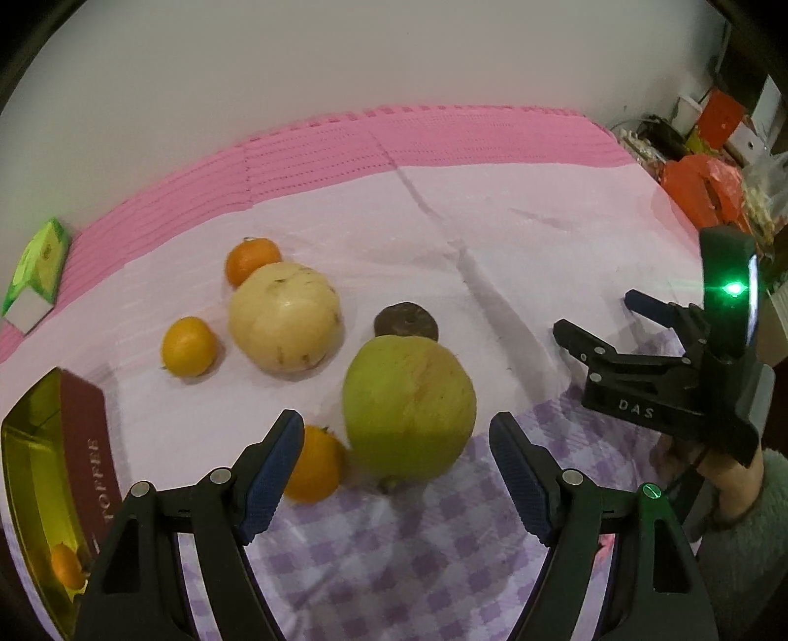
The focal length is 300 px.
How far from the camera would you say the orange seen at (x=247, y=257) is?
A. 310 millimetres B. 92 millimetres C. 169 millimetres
C.
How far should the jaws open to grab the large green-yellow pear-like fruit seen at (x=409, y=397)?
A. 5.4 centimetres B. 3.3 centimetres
A.
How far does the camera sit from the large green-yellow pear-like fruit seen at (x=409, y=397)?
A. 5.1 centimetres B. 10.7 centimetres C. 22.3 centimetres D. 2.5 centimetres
B.
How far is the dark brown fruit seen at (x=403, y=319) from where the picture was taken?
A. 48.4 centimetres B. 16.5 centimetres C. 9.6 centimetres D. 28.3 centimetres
B.
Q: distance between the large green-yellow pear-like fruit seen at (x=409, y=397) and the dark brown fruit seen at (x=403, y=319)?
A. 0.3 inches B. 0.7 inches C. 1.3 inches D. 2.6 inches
D.
